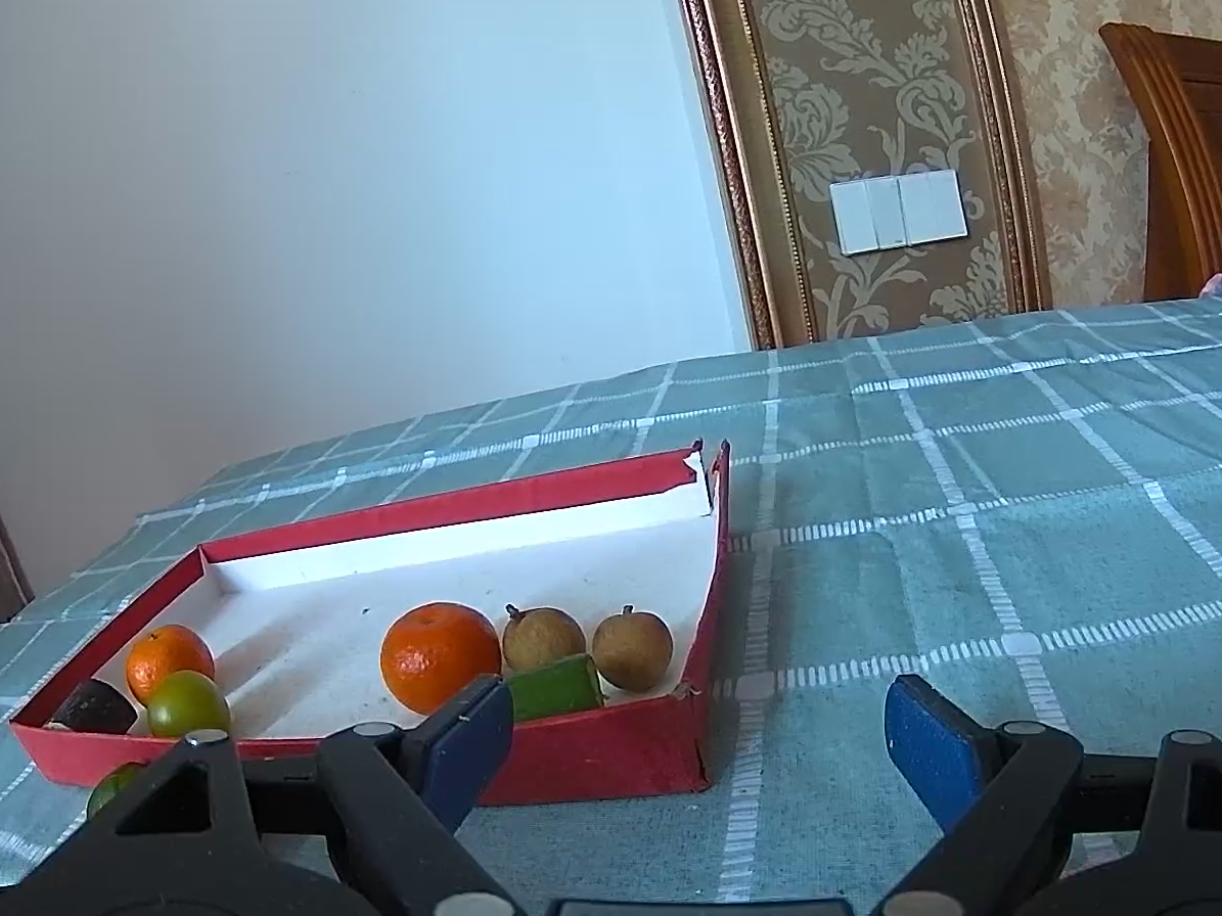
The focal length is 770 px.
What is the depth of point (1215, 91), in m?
0.841
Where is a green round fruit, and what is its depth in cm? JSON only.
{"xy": [187, 702], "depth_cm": 23.8}
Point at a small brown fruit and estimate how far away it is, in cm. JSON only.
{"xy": [631, 652], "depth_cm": 24.0}
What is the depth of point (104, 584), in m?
0.484
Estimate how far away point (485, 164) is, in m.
0.854
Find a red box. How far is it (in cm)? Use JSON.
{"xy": [273, 601], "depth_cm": 37.3}
